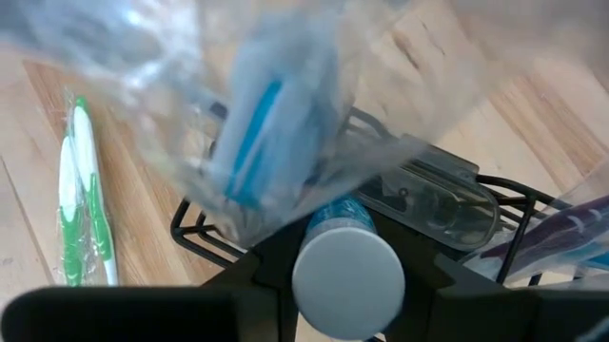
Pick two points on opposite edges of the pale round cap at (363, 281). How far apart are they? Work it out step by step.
Physical span ~ 2.3 cm
Endpoints: (293, 290), (402, 277)
Span in pixels = sqrt((402 - 293)**2 + (290 - 277)**2) = 110 px
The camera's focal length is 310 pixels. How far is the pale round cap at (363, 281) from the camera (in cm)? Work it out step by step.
Distance = focal length * physical span / span in pixels = 310 * 2.3 / 110 = 6.5 cm
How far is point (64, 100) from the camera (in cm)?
22.8
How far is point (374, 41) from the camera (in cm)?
21.1
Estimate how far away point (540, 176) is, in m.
0.193
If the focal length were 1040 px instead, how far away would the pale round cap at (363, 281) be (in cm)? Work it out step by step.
Distance = focal length * physical span / span in pixels = 1040 * 2.3 / 110 = 21.7 cm
